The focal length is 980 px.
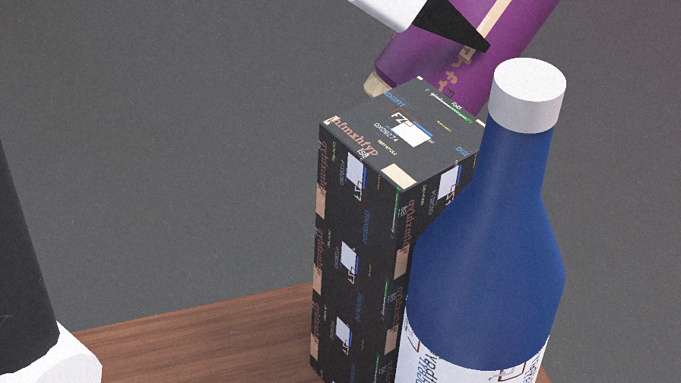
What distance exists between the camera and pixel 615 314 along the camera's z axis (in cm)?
165.3

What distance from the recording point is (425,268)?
0.47 metres

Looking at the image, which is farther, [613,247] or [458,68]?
[613,247]

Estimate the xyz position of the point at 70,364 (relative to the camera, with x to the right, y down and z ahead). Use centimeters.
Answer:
(-13.9, 8.9, 50.2)

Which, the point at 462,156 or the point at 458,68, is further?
the point at 458,68

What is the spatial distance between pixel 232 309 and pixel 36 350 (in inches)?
8.66

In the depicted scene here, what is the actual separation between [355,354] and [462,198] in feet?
0.59

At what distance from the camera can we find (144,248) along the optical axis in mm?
1714

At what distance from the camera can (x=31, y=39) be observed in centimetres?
214.9

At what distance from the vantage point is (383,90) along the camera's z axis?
2.258 ft

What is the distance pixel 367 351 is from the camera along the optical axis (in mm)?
583

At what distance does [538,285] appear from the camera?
18.00 inches

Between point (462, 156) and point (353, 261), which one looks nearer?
point (462, 156)

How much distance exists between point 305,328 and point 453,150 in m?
0.23

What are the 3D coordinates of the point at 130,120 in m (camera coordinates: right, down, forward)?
(-0.422, -0.143, 1.964)

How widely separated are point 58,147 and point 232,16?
56.1cm

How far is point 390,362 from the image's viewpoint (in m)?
0.58
